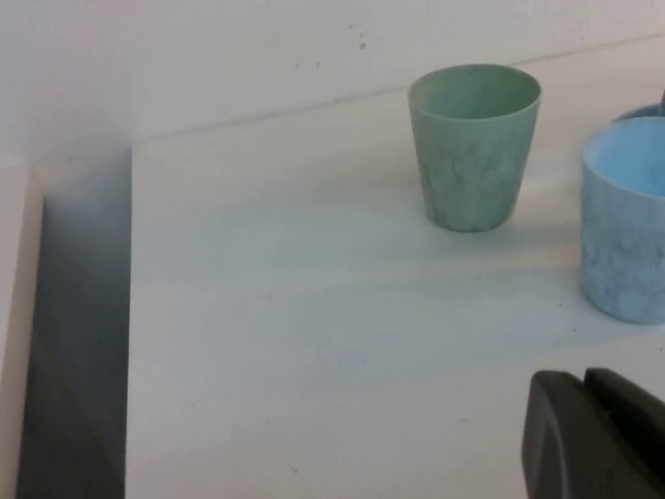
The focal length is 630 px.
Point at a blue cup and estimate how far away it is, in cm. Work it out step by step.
Pixel: (624, 156)
Edge pixels: (622, 121), (622, 319)
Size in pixels = 319 - 121 = 198 px
Physical size ~ 10.2 cm
Distance from the camera = focal length * physical size / size in pixels = 630 * 10.2 / 198 = 32.5 cm
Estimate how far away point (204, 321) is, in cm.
37.1
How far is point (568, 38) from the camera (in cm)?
61.3
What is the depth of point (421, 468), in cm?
27.9
